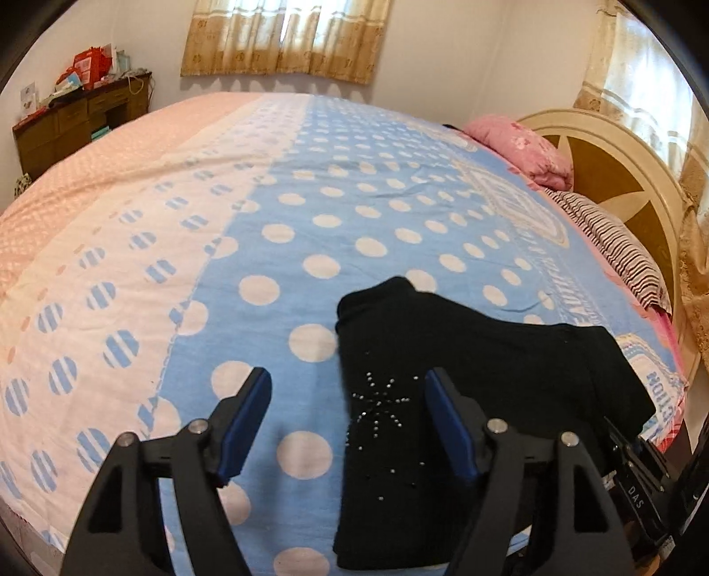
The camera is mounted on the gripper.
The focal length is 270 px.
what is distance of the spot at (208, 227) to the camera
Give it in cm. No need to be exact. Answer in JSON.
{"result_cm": 23}

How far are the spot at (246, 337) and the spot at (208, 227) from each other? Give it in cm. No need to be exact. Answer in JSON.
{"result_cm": 13}

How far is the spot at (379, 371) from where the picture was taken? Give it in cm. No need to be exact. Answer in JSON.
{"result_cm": 14}

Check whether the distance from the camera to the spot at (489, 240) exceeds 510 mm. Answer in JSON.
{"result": false}

